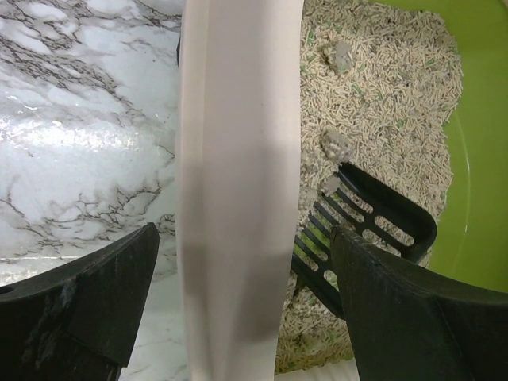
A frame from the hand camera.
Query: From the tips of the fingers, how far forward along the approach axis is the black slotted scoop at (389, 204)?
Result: Around 6.9 cm
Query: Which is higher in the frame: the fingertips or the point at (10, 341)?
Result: The fingertips
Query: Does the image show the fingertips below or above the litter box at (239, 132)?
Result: Below
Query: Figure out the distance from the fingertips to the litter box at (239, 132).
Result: Around 4.9 cm
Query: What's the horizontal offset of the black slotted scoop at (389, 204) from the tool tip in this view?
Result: Right by 11.1 cm
